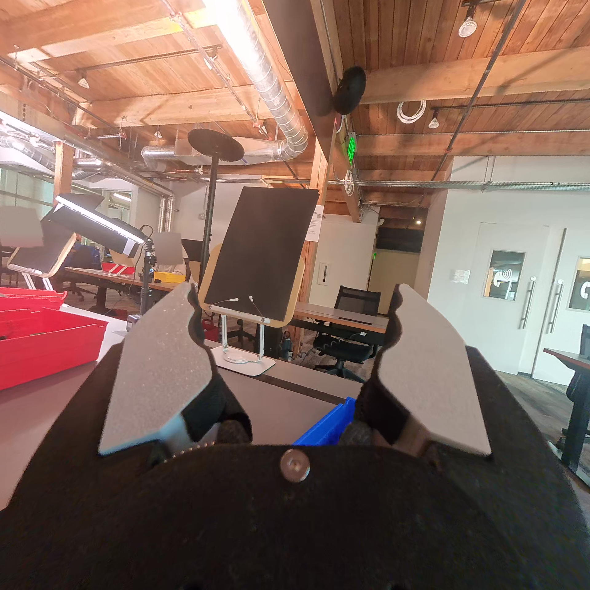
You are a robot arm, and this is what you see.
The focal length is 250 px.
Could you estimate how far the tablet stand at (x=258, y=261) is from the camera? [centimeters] 78.7
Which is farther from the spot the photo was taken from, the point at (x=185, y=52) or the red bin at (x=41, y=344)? point at (x=185, y=52)
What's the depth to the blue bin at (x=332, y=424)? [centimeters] 38.2
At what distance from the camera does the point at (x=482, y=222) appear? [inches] 163.2
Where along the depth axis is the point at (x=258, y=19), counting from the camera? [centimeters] 214.8
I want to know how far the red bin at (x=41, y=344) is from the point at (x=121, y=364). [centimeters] 62.8
